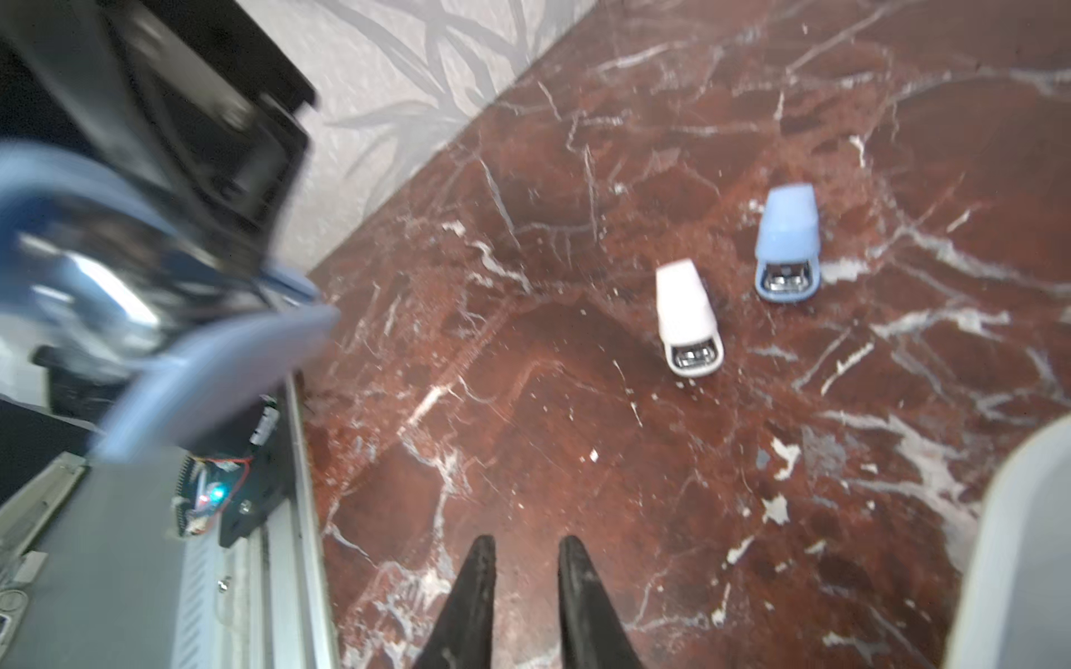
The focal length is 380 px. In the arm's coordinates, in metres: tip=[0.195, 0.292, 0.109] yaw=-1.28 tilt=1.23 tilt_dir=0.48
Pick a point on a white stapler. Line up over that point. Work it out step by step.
White stapler: at (686, 315)
Spot straight below the gripper: (628, 606)
Gap right in the picture ≈ 0.060 m
Gap up in the picture ≈ 0.103 m
Picture right, in the arm's axes = (cos(yaw), sin(yaw)) = (cos(-1.28), sin(-1.28)) = (0.287, -0.958)
Picture up, in the arm's axes = (-sin(yaw), cos(yaw)) = (0.958, 0.287)
Move = gap right × picture right + gap up × picture up = 0.060 × (0.287, -0.958) + 0.103 × (0.958, 0.287) = (0.116, -0.028) m
Target = tip + move = (0.195, 0.292) + (0.116, -0.028) = (0.311, 0.264) m
Length of the move = √(0.116² + (-0.028)²) = 0.119 m
Lined up before moving (within 0.02 m)? 0.119 ≥ 0.02, so no
